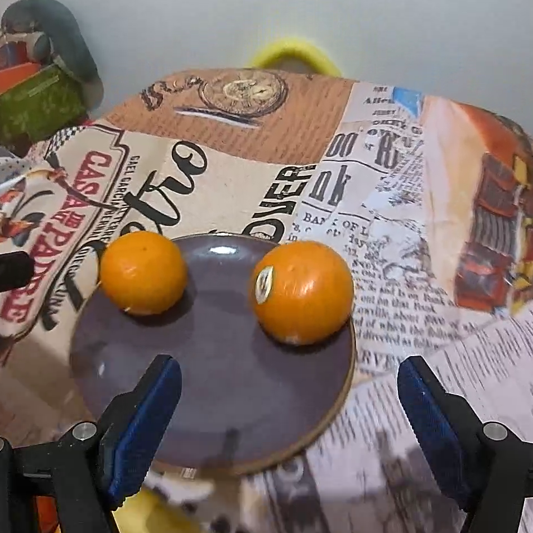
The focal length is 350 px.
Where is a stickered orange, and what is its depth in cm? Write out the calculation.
Pixel: (302, 284)
Edges: (255, 314), (349, 269)
Apparent size = sqrt((349 - 255)^2 + (314 - 269)^2) = 104 px
Physical size ≈ 6.4 cm
Depth = focal length * physical size / apparent size = 350 * 6.4 / 104 = 21.5 cm
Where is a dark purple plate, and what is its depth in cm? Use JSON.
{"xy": [258, 397], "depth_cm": 20.5}
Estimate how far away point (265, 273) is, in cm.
21.2
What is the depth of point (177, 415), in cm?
19.2
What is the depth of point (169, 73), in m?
1.175
